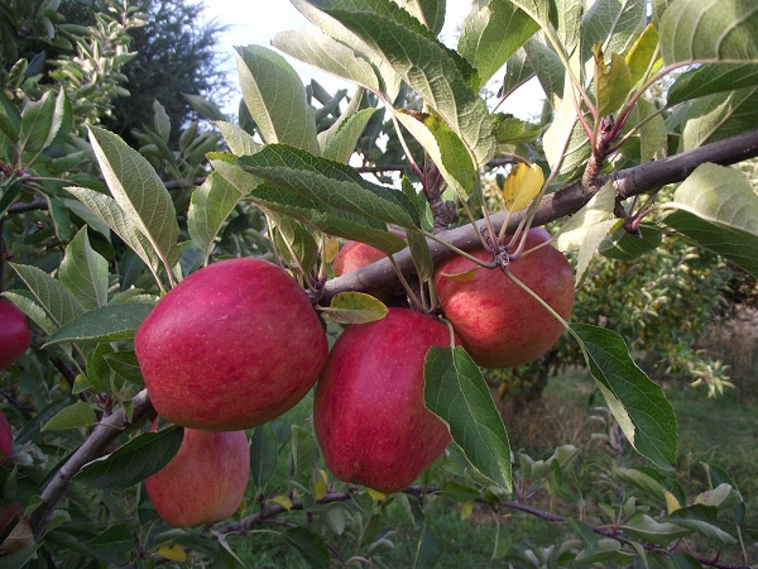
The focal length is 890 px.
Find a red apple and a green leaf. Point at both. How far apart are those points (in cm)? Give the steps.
Red apple: pixel (230, 347), depth: about 39.3 cm
Green leaf: pixel (312, 211), depth: about 37.2 cm
Offset in the image plane: about 6.9 cm
Depth offset = 39.3 - 37.2 = 2.1 cm
Straight-line distance = sqrt(offset in the image plane^2 + depth offset^2) = sqrt(6.9^2 + 2.1^2) = 7.2 cm
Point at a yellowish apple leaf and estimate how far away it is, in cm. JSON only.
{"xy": [610, 81], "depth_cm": 34.9}
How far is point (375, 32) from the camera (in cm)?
33.6
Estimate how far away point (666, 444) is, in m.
0.38
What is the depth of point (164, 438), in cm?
47.3
